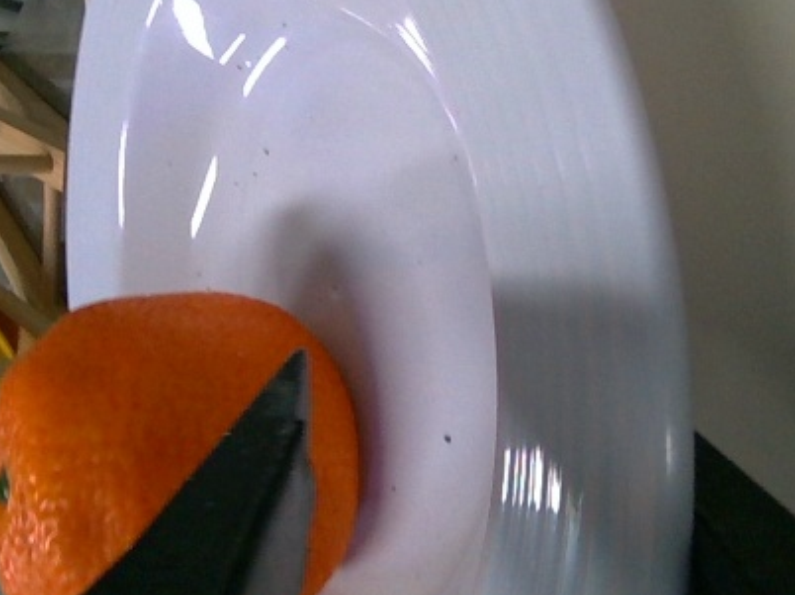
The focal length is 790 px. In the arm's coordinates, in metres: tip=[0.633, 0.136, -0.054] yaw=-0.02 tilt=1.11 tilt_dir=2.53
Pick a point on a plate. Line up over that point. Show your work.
Plate: pixel (356, 113)
Spot straight below the gripper: (591, 346)
Offset right in the image: about -0.064 m
Offset up in the image: about 0.039 m
Image right, in the arm's axes = (cos(yaw), sin(yaw)) = (cos(-0.02), sin(-0.02)) = (1.000, -0.020)
Image up, in the arm's axes = (-sin(yaw), cos(yaw)) = (0.020, 1.000)
Move = offset right * image right + offset up * image up = -0.064 * (1.000, -0.020) + 0.039 * (0.020, 1.000) = (-0.063, 0.040) m
Target = tip + move = (0.633, 0.136) + (-0.063, 0.040) = (0.570, 0.176) m
Distance to move = sqrt((-0.063)^2 + 0.040^2) = 0.075 m
Lined up to begin with (within 0.02 m)? 0.075 >= 0.02, so no
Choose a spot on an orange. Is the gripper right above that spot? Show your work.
Orange: pixel (133, 388)
Spot straight below the gripper: (591, 346)
Offset right in the image: about -0.064 m
Offset up in the image: about -0.015 m
Image right, in the arm's axes = (cos(yaw), sin(yaw)) = (cos(-0.02), sin(-0.02)) = (1.000, -0.020)
Image up, in the arm's axes = (-sin(yaw), cos(yaw)) = (0.020, 1.000)
Move = offset right * image right + offset up * image up = -0.064 * (1.000, -0.020) + (-0.015) * (0.020, 1.000) = (-0.064, -0.014) m
Target = tip + move = (0.633, 0.136) + (-0.064, -0.014) = (0.569, 0.122) m
Distance to move = sqrt((-0.064)^2 + (-0.014)^2) = 0.066 m
Lined up (within 0.02 m)? 0.066 >= 0.02, so no
